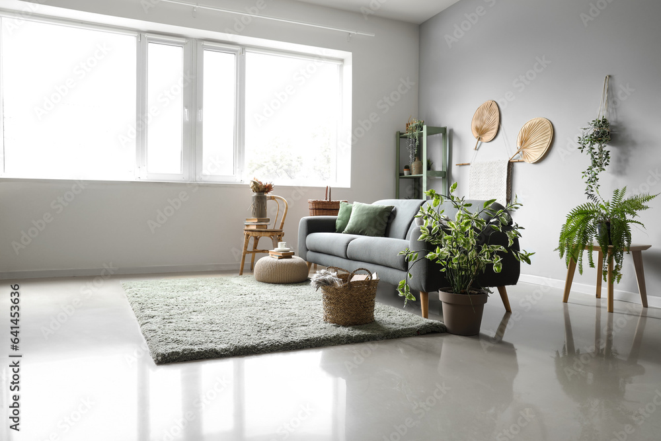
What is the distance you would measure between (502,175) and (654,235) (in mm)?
1648

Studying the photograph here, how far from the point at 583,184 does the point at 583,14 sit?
152cm

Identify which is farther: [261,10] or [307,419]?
[261,10]

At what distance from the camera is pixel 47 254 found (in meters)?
4.86

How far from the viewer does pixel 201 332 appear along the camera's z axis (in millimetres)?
2650

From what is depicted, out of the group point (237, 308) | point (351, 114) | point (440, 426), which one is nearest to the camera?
point (440, 426)

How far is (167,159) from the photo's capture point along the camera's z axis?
5.49 meters

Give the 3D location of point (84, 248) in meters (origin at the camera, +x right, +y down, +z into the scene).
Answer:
(-2.54, 0.29, 5.00)

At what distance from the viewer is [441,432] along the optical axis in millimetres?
1561

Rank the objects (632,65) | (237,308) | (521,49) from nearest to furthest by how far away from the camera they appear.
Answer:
(237,308)
(632,65)
(521,49)

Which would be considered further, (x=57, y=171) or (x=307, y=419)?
(x=57, y=171)

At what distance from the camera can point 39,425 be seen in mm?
1562

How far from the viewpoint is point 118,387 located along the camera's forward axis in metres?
1.91

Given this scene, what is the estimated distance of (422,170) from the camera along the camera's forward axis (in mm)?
6102

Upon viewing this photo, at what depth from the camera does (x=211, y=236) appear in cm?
555

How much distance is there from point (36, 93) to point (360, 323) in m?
4.31

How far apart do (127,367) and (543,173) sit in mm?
4030

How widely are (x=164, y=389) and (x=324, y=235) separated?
9.03 feet

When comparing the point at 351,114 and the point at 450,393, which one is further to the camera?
the point at 351,114

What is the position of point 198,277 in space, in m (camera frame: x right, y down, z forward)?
(-1.32, 0.57, 4.84)

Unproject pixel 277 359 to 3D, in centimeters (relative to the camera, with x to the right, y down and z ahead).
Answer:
(-25, 66, 229)

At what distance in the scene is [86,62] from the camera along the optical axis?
17.1 feet

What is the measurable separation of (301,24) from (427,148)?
2.21 meters
